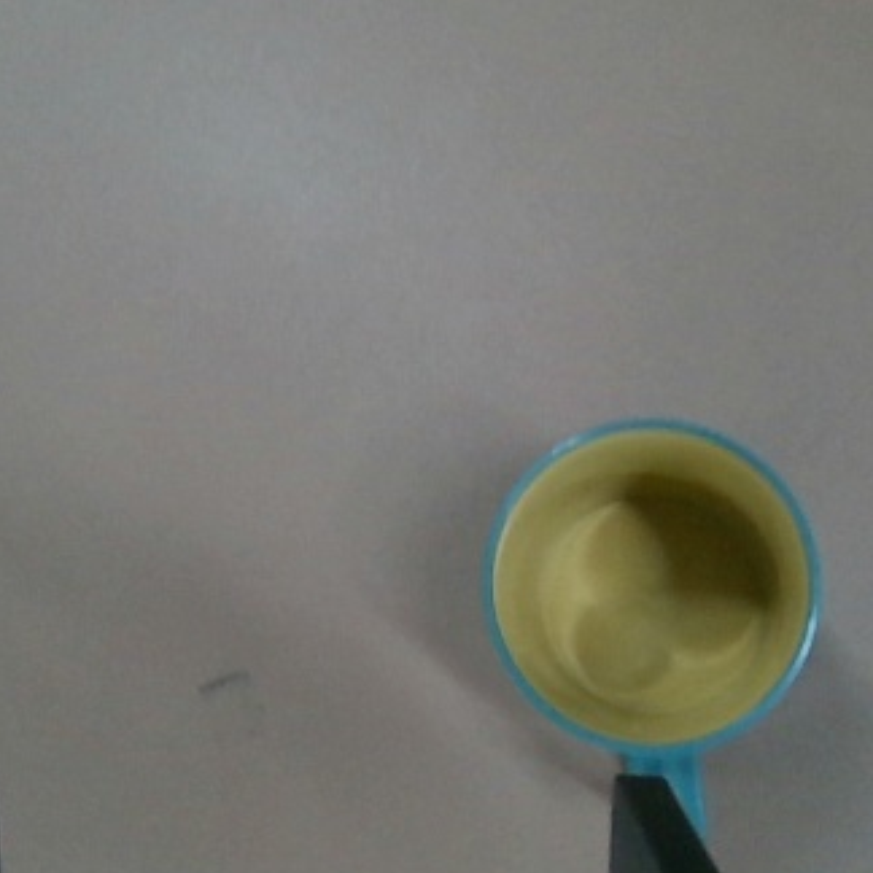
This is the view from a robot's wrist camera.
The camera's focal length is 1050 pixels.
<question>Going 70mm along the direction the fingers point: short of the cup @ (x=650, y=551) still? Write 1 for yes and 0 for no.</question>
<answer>1</answer>
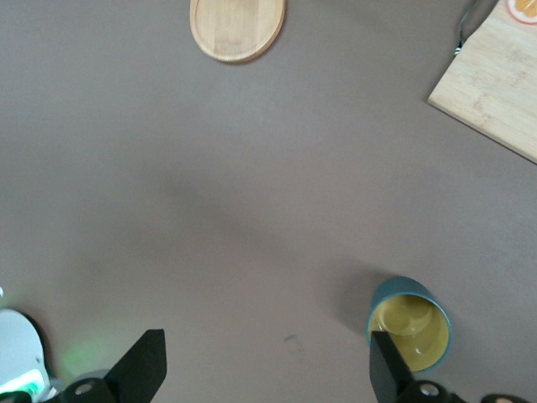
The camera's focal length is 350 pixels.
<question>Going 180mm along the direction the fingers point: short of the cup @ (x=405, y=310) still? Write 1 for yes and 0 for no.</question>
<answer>1</answer>
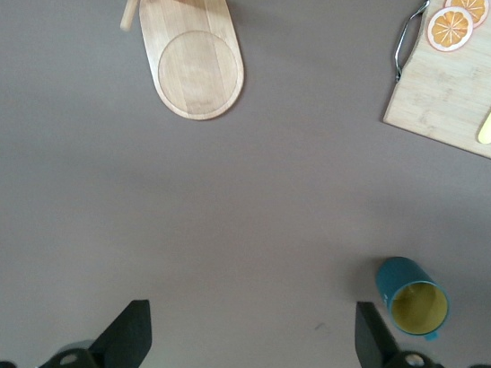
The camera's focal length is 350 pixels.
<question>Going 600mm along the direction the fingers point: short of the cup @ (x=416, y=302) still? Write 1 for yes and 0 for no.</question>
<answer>0</answer>
